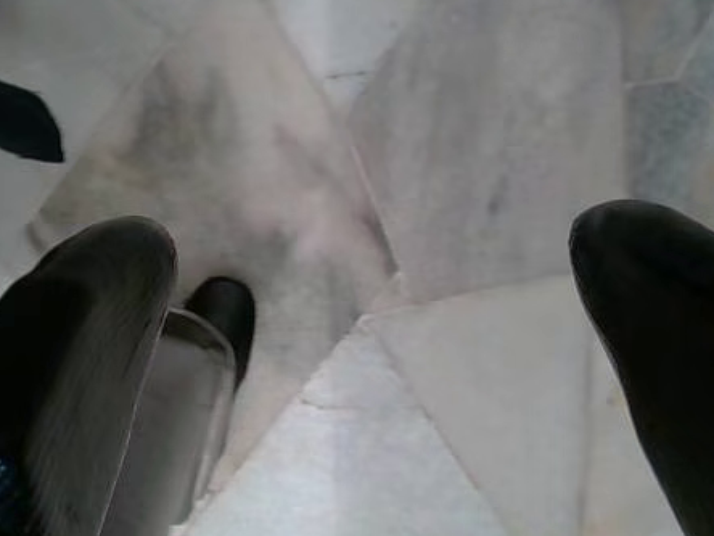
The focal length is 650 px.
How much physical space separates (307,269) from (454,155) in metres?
0.185

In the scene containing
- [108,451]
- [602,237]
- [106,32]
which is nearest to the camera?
[108,451]

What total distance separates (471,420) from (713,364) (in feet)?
2.039

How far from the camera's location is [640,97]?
69.0cm

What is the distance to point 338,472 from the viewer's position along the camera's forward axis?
2.146ft

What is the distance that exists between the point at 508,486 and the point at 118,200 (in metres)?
0.486

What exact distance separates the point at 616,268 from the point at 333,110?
0.576 m

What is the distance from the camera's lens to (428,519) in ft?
2.201

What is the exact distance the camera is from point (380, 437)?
65.9 centimetres

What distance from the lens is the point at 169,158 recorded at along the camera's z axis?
62.1cm

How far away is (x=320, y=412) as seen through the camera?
64.9 cm

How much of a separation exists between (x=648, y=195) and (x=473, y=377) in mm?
258

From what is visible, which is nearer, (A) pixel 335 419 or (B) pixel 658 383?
(B) pixel 658 383

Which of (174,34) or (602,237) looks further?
(174,34)

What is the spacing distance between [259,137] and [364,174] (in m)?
0.109

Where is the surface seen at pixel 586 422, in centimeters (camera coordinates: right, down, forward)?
(23.3, 15.8, 69.1)

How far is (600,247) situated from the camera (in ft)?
0.322

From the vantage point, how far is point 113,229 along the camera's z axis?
9.3cm

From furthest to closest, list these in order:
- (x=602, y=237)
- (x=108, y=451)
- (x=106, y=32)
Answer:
(x=106, y=32)
(x=602, y=237)
(x=108, y=451)

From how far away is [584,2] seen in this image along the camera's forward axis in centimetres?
68.0

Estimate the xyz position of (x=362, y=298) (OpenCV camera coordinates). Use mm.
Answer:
(5, 30, 651)

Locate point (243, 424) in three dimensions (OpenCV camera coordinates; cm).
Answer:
(-11.2, 15.4, 63.8)
